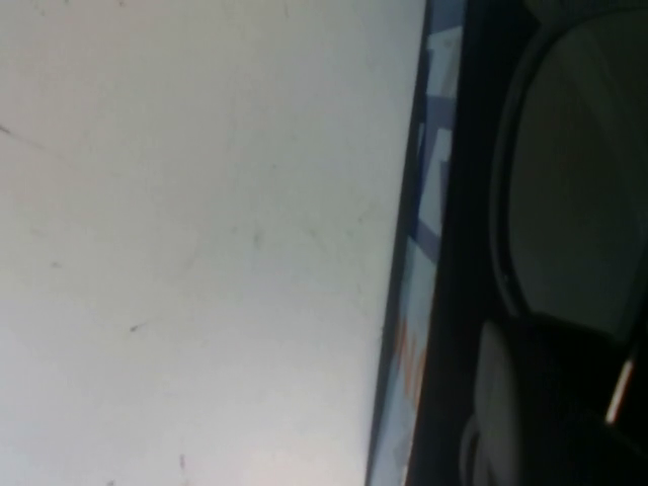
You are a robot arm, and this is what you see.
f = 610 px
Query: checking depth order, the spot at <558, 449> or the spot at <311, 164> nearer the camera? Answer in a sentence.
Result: The nearer one is the spot at <558, 449>.
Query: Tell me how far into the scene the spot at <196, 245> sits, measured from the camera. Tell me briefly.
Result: 0.17 metres or so.
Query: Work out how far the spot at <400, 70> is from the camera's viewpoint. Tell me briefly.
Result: 0.16 metres.
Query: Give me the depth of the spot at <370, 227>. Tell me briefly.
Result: Approximately 0.17 metres.
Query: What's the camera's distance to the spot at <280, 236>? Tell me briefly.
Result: Looks like 0.17 metres.
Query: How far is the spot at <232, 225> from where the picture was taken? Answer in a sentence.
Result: The camera is 0.17 metres from the spot at <232, 225>.
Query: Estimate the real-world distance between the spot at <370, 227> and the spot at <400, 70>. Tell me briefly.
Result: Somewhere around 0.04 metres.
